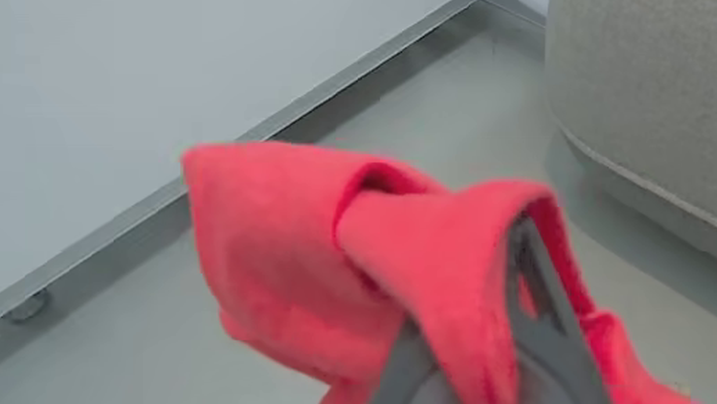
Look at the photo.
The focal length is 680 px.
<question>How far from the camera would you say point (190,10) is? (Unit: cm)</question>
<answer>55.3</answer>
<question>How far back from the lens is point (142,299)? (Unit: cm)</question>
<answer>64.9</answer>
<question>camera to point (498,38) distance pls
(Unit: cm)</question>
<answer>79.1</answer>
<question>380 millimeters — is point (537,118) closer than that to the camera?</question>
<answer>nope</answer>
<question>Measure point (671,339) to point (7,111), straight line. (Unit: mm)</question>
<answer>518</answer>
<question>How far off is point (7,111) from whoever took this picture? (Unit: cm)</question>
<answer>50.7</answer>
